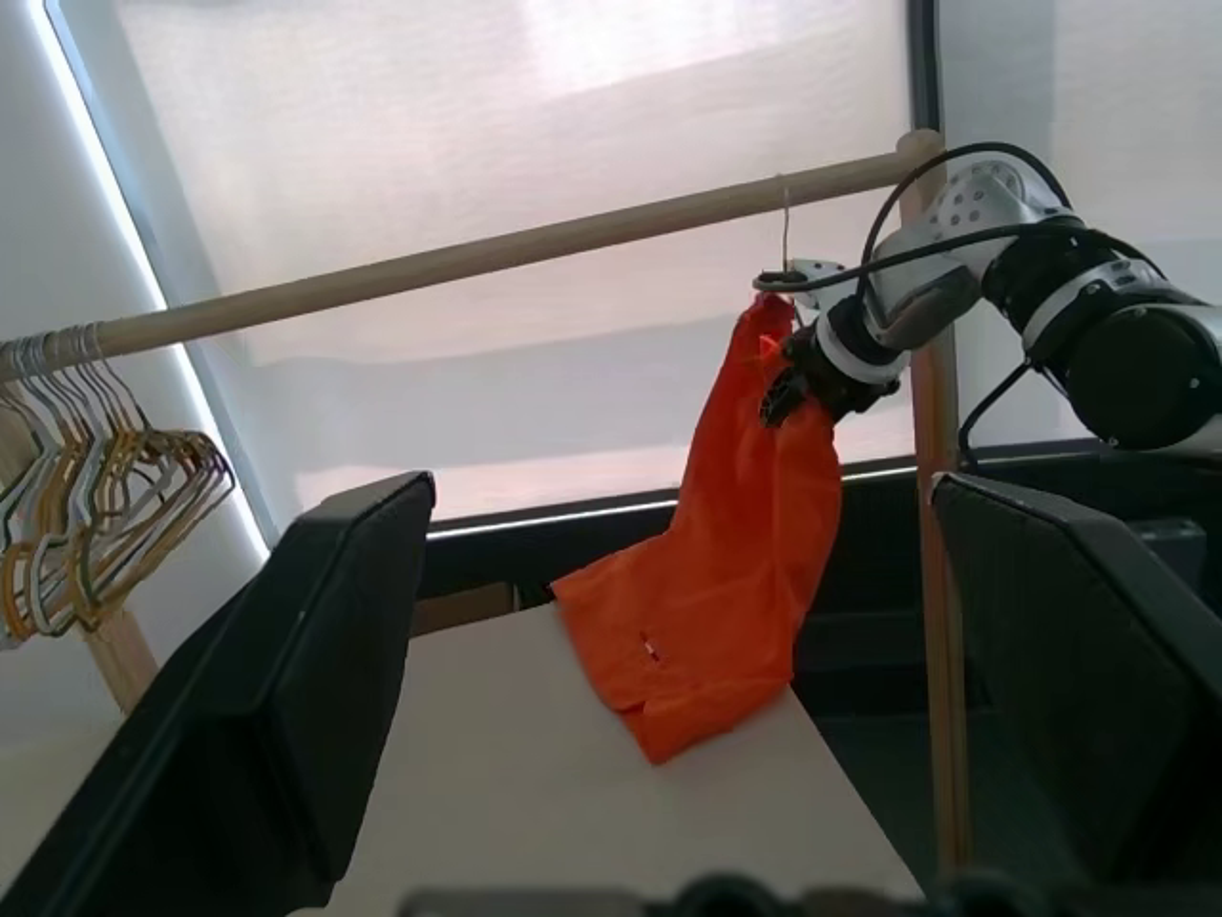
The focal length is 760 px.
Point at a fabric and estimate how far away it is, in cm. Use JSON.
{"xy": [680, 621], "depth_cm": 62.4}
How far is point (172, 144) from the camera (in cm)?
103.5
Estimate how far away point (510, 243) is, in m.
0.656
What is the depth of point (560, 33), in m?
0.989
